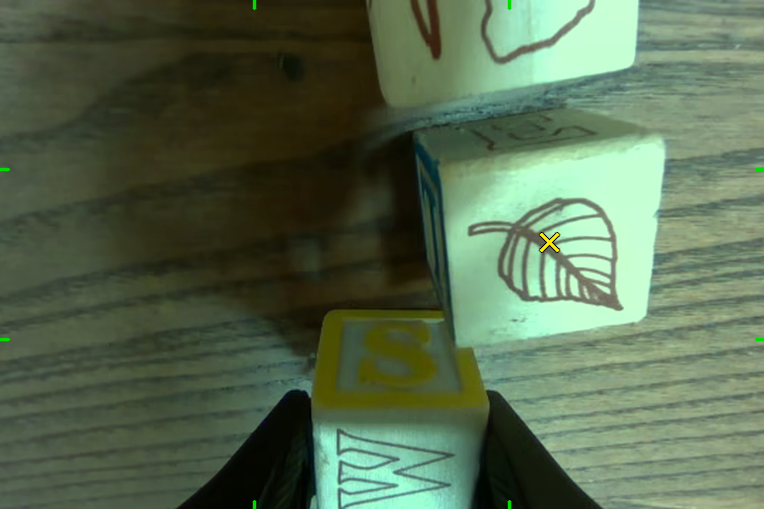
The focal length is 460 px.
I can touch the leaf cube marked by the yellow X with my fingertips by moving 2.5cm right, 4.5cm up and 1.2cm back.
